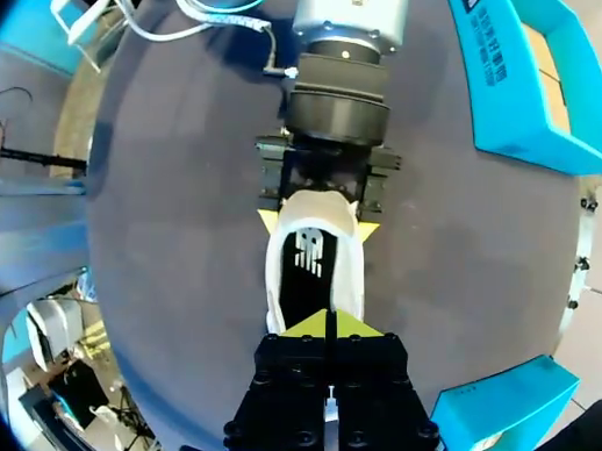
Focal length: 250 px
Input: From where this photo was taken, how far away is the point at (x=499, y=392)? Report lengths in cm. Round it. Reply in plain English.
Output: 25 centimetres from the camera.
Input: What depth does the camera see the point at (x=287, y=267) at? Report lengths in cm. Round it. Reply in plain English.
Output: Close to 25 centimetres.
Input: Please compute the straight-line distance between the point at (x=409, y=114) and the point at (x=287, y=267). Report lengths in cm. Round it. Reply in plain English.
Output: My estimate is 24 centimetres.
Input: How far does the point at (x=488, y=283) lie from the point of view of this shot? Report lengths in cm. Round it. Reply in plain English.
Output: Somewhere near 28 centimetres.
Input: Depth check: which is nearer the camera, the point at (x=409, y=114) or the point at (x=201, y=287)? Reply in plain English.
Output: the point at (x=409, y=114)
